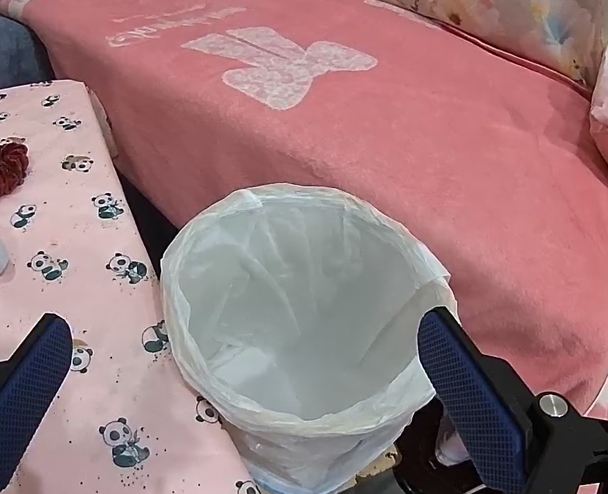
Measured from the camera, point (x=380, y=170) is 43.4cm away.
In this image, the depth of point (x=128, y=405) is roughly 25.8cm.
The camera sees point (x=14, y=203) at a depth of 34.4cm.
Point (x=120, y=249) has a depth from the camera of 34.2cm.
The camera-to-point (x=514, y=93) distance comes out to 66.5cm.
